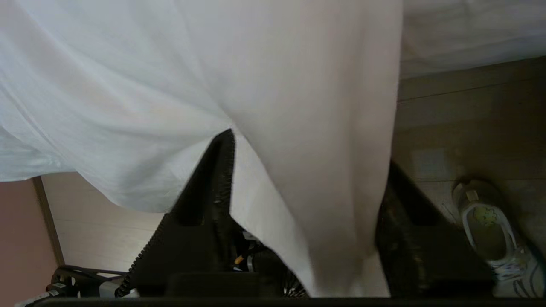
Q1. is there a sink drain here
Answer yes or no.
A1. No

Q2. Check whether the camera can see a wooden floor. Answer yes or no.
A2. Yes

